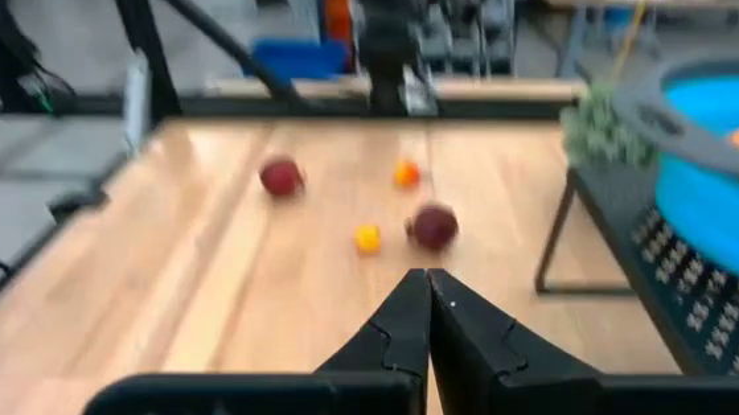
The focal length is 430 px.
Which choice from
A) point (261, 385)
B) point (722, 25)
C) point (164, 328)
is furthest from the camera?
point (722, 25)

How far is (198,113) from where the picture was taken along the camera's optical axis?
2.340ft

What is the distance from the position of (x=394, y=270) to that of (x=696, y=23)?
5.007 m

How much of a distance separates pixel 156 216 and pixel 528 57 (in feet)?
11.369

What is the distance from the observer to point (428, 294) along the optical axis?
3.46 inches

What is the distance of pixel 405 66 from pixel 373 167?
183 millimetres

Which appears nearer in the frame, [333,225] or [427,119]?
[333,225]

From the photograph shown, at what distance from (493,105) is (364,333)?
0.708 meters

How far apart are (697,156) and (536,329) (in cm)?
23.3

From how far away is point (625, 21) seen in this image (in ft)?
11.983

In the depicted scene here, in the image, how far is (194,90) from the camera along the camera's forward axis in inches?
30.45

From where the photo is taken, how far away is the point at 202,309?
0.394m

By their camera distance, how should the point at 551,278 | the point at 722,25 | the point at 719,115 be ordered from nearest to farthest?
the point at 719,115 < the point at 551,278 < the point at 722,25

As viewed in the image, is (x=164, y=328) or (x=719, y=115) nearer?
(x=719, y=115)

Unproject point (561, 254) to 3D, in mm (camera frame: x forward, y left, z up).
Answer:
(444, -202, -50)

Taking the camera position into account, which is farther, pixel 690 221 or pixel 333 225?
pixel 333 225

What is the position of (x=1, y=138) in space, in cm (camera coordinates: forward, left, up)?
(244.1, 204.8, 38.7)

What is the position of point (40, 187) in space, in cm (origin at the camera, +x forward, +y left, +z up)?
(204.0, 154.0, 9.5)

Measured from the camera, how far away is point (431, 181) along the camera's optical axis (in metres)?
0.560

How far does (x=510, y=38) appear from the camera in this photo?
2189mm

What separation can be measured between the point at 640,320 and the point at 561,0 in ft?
6.765

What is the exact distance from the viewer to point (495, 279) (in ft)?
1.371

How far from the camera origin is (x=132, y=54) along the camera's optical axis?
2.135ft
